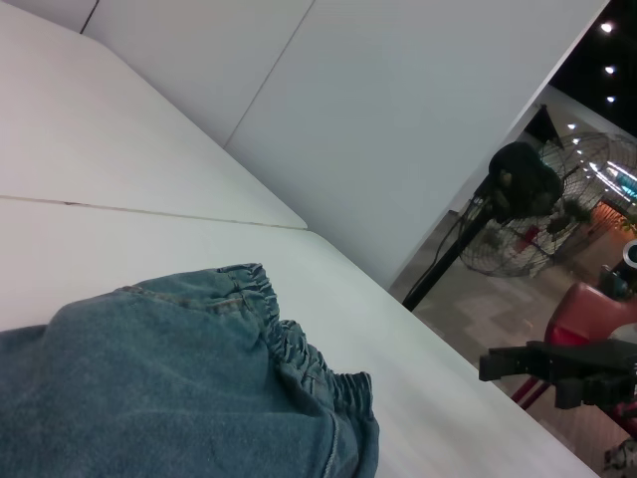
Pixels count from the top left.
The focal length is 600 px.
### Locate the red chair with one point.
column 587, row 309

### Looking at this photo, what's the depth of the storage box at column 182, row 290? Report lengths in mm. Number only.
no storage box in view

### Is the spot at pixel column 178, row 208 nearer the camera than the spot at pixel column 158, row 253, or is it the reverse?
spot at pixel column 158, row 253

### Is it the case that the spot at pixel column 128, row 462 is closer to the camera than the spot at pixel column 526, row 166? Reply YES or NO.
YES

### Let me check the distance from the spot at pixel column 346, row 332 to the black standing fan at column 518, row 189. Report lengths in mm. Number only.
940

